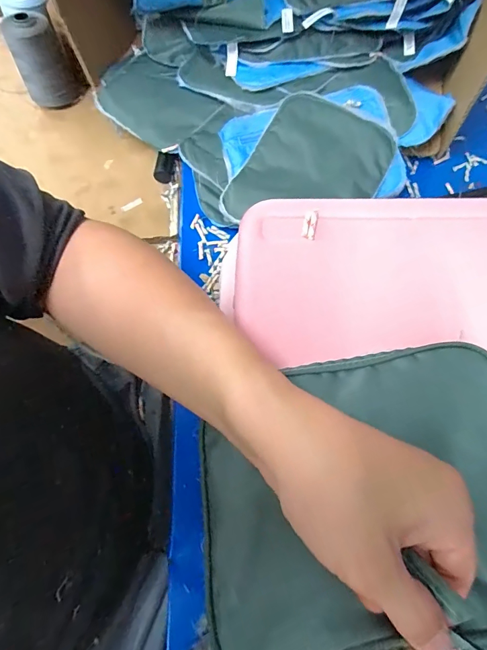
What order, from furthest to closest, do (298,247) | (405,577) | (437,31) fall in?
(437,31), (298,247), (405,577)

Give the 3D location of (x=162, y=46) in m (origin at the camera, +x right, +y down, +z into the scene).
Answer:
(-0.124, -0.429, 0.566)

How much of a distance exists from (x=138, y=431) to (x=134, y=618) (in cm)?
18.0

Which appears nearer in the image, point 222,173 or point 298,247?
point 298,247

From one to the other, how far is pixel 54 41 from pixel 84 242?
1.385 feet

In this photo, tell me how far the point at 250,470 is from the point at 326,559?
0.093 meters

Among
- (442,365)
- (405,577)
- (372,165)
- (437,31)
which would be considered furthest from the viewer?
(437,31)

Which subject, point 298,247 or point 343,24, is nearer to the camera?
point 298,247

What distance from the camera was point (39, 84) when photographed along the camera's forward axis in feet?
1.832

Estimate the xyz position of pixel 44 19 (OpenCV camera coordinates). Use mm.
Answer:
(-261, -405, 497)

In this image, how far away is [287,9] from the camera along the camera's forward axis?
50.6 centimetres

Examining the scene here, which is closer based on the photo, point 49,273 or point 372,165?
point 49,273

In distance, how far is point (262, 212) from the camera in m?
0.336

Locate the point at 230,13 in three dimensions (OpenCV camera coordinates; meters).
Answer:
(-0.019, -0.461, 0.530)

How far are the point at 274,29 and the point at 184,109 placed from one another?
0.562ft

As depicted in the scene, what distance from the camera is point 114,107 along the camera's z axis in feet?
1.834

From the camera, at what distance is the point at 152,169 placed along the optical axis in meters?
0.541

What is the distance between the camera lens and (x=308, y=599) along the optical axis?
211mm

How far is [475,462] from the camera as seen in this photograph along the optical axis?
9.00 inches

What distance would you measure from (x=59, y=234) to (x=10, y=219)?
3.3cm

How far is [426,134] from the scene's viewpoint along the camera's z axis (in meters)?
0.471

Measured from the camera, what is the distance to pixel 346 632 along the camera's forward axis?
19.6 centimetres

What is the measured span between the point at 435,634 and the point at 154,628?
36.4 centimetres
